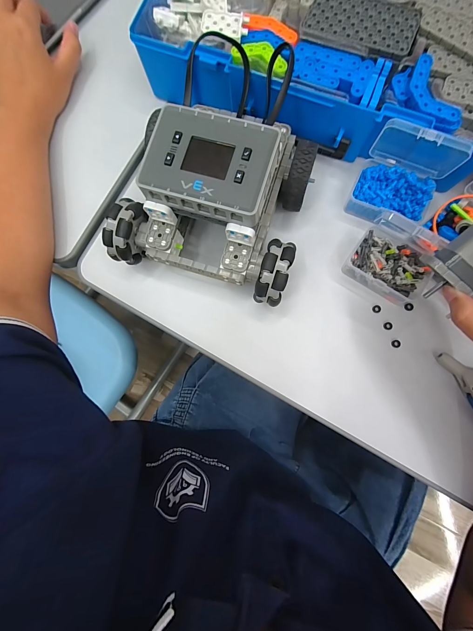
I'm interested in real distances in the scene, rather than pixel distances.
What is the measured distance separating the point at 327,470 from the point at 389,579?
193 millimetres

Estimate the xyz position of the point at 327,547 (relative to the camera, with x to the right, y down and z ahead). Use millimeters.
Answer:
(82, 209, 249)

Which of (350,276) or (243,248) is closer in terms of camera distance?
(243,248)

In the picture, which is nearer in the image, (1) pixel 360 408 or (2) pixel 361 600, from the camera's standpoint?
(2) pixel 361 600

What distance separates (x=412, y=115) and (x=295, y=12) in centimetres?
15.7

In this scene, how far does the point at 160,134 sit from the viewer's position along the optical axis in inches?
8.76

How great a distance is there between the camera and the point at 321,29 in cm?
25.9

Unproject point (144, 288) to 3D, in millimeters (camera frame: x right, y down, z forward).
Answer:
(-103, -30, 311)

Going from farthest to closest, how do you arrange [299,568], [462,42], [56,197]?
[56,197]
[462,42]
[299,568]

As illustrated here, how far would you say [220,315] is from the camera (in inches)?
12.03

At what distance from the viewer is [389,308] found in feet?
0.95

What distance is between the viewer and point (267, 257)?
0.24 meters

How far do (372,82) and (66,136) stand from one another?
0.33m

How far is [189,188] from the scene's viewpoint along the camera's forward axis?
0.22 meters

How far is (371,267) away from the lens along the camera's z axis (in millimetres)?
277

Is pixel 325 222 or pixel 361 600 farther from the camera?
pixel 325 222

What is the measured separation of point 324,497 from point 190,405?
23.2 cm

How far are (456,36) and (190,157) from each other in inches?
10.38

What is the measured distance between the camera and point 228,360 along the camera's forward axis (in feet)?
0.98

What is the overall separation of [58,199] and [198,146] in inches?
7.98

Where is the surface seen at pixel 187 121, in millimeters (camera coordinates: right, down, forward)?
(-39, -156, 223)

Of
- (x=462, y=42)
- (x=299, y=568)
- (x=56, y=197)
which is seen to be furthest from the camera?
(x=56, y=197)

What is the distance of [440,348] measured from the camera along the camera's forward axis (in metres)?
0.28
